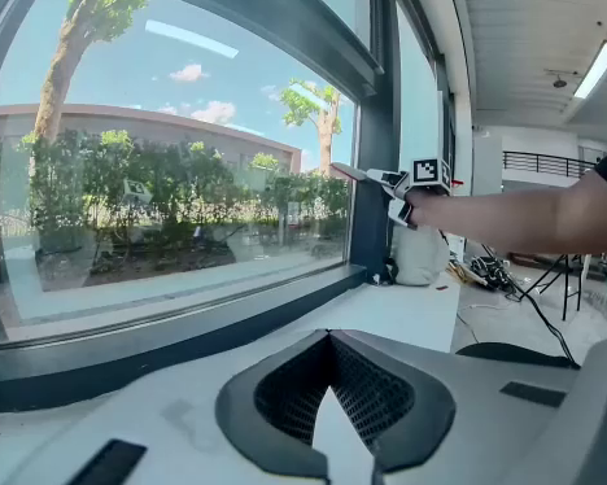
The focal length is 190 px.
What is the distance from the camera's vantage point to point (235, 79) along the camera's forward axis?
314 mm

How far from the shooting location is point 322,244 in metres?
0.602

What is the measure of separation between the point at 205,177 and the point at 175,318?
0.248 metres

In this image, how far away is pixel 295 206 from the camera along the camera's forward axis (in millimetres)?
496

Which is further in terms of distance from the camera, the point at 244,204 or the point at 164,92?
the point at 244,204

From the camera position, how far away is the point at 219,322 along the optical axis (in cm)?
29.5

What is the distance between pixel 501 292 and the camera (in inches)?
53.19

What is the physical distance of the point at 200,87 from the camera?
0.279m

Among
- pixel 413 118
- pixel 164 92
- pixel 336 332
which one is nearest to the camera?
pixel 336 332

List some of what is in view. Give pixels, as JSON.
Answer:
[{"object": "squeegee", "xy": [353, 175]}]

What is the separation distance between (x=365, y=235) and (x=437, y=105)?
2.106m

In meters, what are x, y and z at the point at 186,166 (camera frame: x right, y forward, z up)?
(-0.208, 0.308, 0.130)

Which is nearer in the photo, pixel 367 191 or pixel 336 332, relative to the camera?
pixel 336 332

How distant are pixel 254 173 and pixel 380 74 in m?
0.532

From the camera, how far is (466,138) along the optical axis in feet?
6.816

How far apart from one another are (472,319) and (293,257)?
1.348 m

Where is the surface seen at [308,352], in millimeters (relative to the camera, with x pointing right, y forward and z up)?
(1, 88, -53)

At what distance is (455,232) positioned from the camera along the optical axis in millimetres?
326
